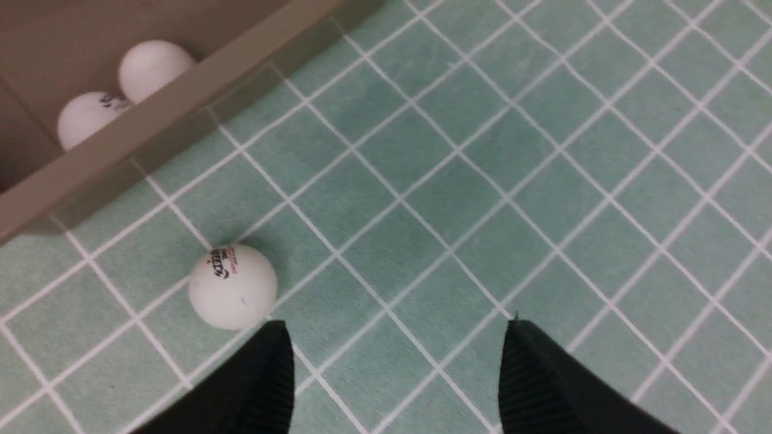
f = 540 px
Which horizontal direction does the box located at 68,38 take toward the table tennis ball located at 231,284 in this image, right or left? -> right
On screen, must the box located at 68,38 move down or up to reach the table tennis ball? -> down
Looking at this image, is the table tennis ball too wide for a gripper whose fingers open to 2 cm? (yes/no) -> yes
